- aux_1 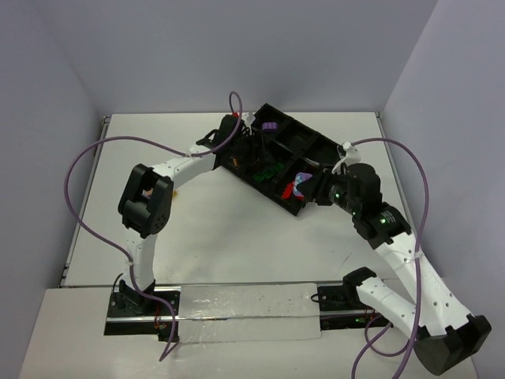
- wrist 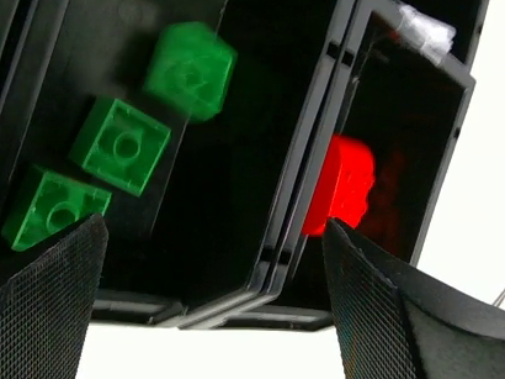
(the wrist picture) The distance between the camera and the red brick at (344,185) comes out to 285 millimetres.
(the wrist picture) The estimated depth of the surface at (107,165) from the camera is 205 millimetres.
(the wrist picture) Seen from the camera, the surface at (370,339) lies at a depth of 103 millimetres.
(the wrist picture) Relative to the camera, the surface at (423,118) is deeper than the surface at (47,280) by 183 millimetres.
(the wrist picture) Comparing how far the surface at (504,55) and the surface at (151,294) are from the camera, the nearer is the surface at (151,294).
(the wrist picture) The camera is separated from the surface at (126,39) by 219 millimetres.
